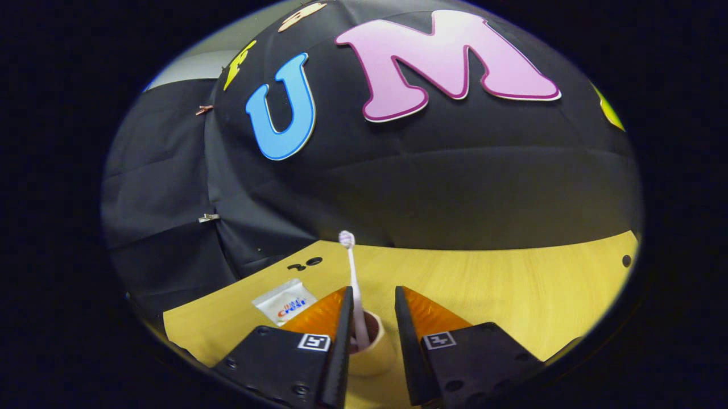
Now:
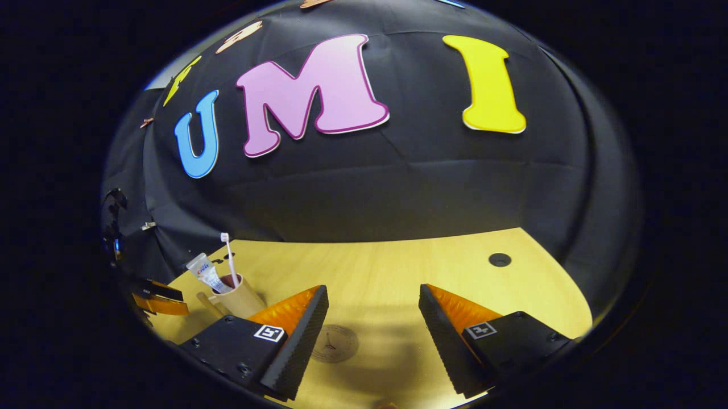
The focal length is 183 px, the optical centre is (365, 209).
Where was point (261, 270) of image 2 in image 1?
[379, 292]
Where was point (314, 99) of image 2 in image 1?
[470, 58]
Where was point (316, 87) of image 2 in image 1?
[466, 46]
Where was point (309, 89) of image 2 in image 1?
[458, 47]
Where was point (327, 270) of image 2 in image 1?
[490, 293]
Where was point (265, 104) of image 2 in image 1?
[394, 57]
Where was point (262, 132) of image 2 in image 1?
[396, 88]
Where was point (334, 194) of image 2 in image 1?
[506, 183]
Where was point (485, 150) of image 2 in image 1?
out of view
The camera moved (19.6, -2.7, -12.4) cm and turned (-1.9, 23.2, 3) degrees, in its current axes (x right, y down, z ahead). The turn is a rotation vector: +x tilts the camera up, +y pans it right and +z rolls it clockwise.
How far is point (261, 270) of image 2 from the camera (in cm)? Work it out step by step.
Same point in image 1: (379, 292)
Lens distortion: too large to triangulate
Estimated depth ≈ 41.9 cm
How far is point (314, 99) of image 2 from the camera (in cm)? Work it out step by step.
Same point in image 1: (470, 58)
Lens distortion: too large to triangulate
Estimated depth ≈ 31.5 cm
